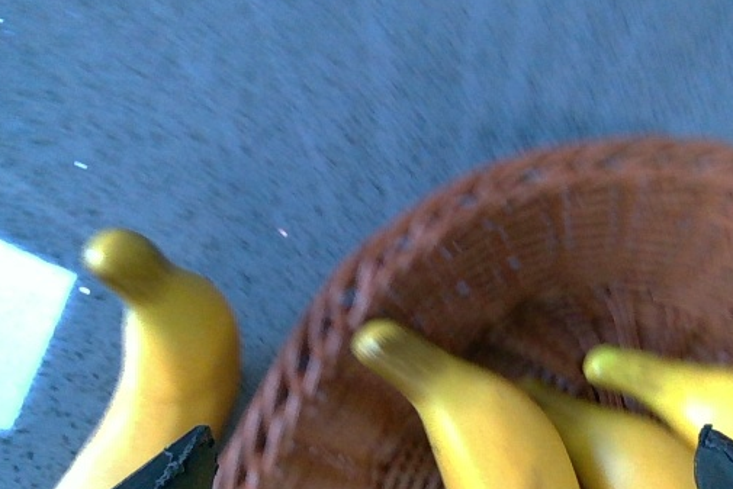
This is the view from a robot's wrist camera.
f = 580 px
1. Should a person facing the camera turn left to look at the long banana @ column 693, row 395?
Yes
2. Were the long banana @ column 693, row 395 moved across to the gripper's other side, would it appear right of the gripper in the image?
No
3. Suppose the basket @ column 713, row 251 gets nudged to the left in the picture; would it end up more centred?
Yes
